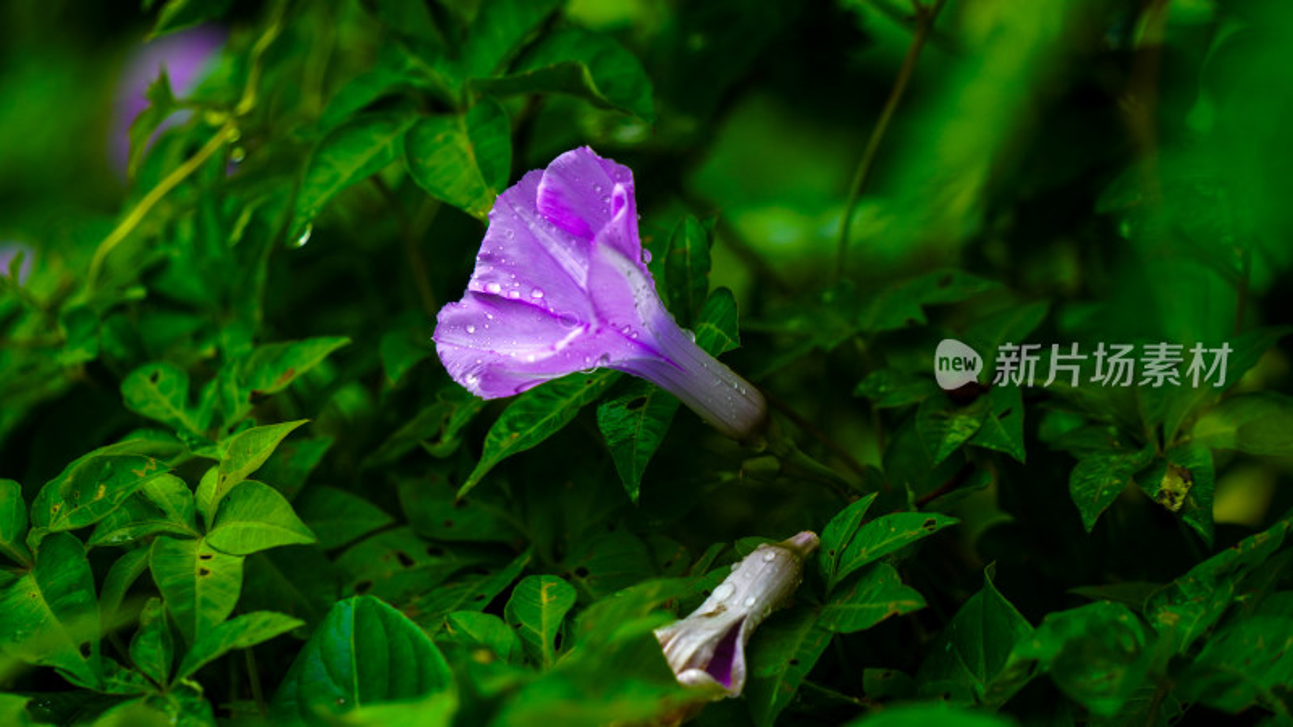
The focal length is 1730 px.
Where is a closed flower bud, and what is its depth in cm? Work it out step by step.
Position in the image: (734, 616)
Endpoints: (679, 680), (807, 532)
Apparent span = sqrt((807 - 679)^2 + (680 - 532)^2) = 196 px
True span: about 3.2 cm
Depth = focal length * true span / apparent span = 1730 * 3.2 / 196 = 28.2 cm
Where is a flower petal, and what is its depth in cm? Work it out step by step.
Position in the image: (518, 344)
Endpoints: (435, 341), (635, 349)
Apparent span = sqrt((635 - 435)^2 + (349 - 341)^2) = 200 px
True span: about 3.7 cm
Depth = focal length * true span / apparent span = 1730 * 3.7 / 200 = 32.0 cm
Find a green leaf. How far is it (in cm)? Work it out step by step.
Position in the image: (581, 73)
Endpoints: (474, 81), (650, 81)
Apparent span = 650 - 474 = 176 px
True span: about 3.5 cm
Depth = focal length * true span / apparent span = 1730 * 3.5 / 176 = 34.4 cm
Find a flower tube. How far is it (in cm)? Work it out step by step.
Position in the image: (579, 299)
Endpoints: (485, 231), (760, 428)
Apparent span = sqrt((760 - 485)^2 + (428 - 231)^2) = 338 px
True span: about 6.2 cm
Depth = focal length * true span / apparent span = 1730 * 6.2 / 338 = 31.7 cm
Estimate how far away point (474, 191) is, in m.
0.333
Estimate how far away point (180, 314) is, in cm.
40.2
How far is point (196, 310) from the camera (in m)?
0.404
